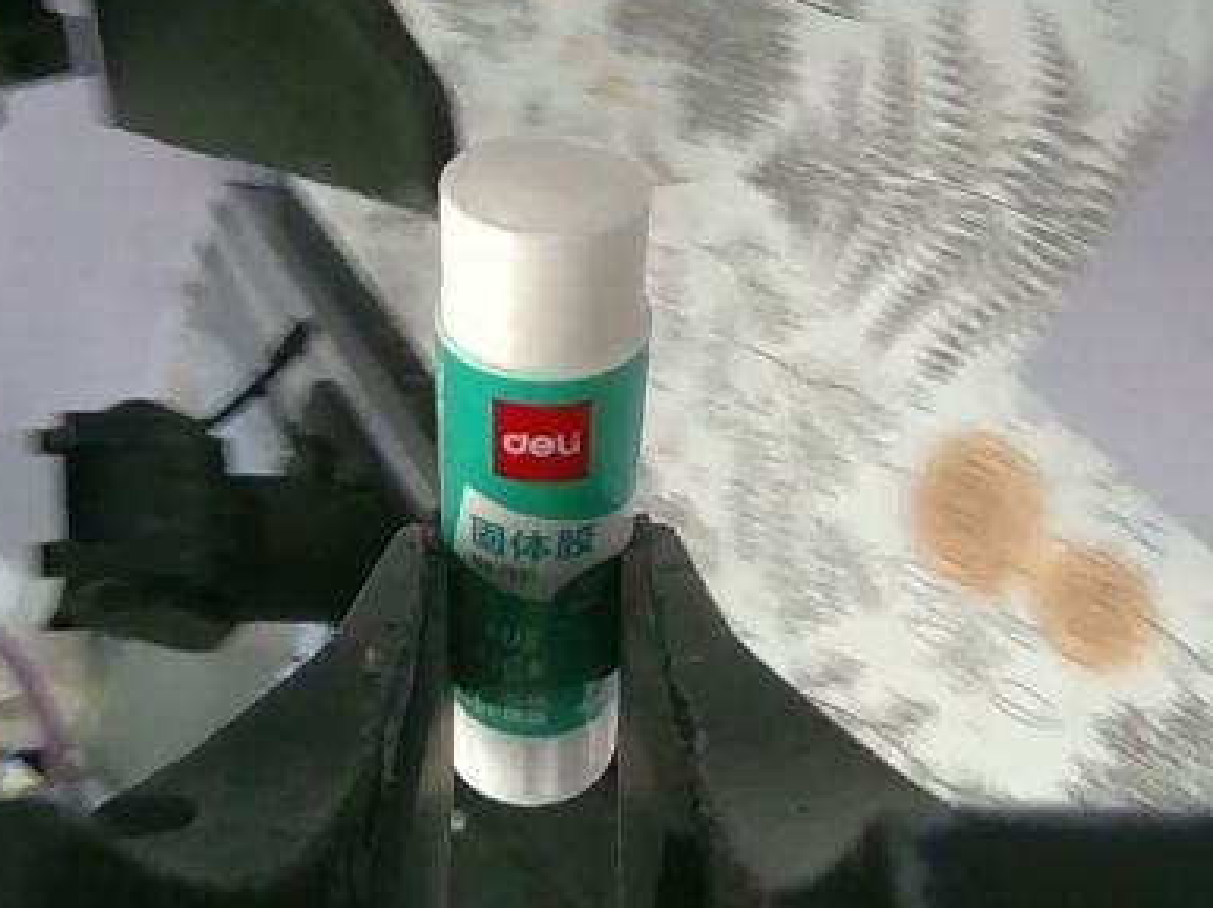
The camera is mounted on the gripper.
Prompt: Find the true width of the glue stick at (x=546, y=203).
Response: 1.8 cm.

